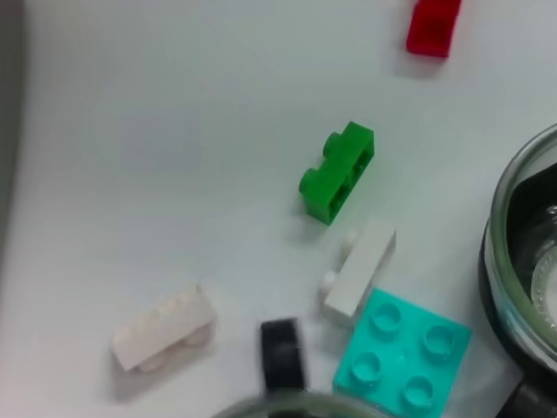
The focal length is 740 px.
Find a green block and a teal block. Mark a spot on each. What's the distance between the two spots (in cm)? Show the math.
Green block: at (325, 186), depth ≈ 24.0 cm
Teal block: at (398, 366), depth ≈ 21.6 cm
Gap across the image ≈ 5.5 cm
Depth gap = 24.0 - 21.6 = 2.4 cm
Total distance = sqrt(gap across the image^2 + depth gap^2) = sqrt(5.5^2 + 2.4^2) = 6.0 cm
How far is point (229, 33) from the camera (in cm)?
28.9
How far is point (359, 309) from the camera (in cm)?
22.7
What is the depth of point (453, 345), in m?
0.215
